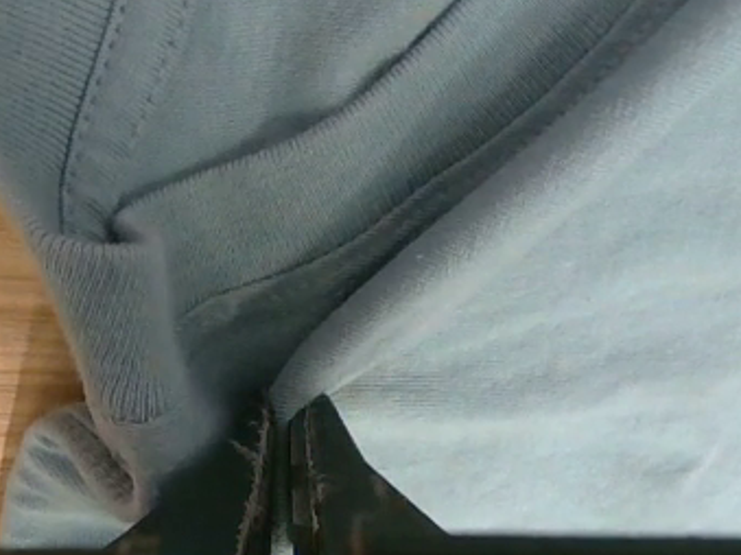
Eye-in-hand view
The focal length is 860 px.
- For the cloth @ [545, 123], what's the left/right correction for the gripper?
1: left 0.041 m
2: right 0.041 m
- 2
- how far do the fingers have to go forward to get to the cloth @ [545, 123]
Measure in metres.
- 0.025 m.
